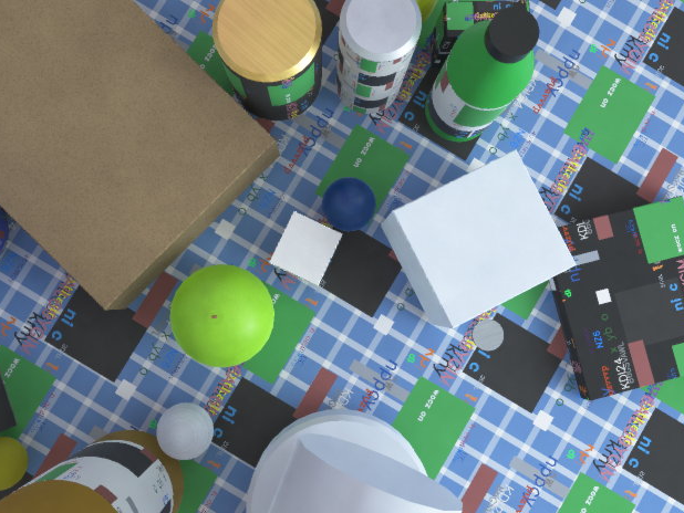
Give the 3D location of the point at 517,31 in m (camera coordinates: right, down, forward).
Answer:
(0.104, -0.133, 0.412)

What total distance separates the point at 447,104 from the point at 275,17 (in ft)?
0.451

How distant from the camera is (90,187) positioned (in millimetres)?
511

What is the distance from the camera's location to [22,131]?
512 millimetres

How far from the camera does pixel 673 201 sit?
0.559 metres

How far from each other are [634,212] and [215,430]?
1.241ft

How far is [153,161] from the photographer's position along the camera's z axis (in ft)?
1.684

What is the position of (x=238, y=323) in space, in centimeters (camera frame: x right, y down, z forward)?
(-7.3, 4.8, 49.4)

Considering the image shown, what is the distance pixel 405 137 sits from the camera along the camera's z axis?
22.68 inches

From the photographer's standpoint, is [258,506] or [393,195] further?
[393,195]

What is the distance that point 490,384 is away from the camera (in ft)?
1.855

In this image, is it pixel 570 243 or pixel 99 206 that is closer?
pixel 99 206

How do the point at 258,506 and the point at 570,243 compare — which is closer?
the point at 258,506

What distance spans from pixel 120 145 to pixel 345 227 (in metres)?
0.179

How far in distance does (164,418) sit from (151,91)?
0.245 meters

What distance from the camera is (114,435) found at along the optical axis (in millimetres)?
535

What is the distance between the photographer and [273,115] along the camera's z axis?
1.812ft
